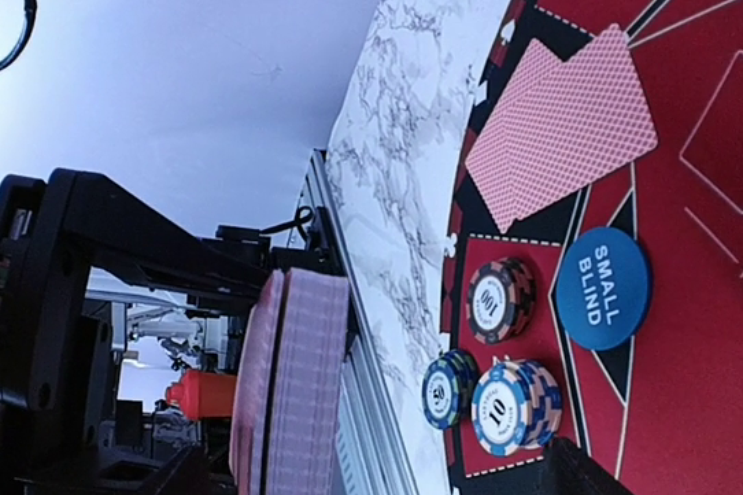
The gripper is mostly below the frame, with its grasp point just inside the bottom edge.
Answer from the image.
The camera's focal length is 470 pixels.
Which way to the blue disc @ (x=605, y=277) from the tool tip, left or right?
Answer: right
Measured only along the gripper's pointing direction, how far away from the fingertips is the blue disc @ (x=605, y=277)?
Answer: 82 millimetres
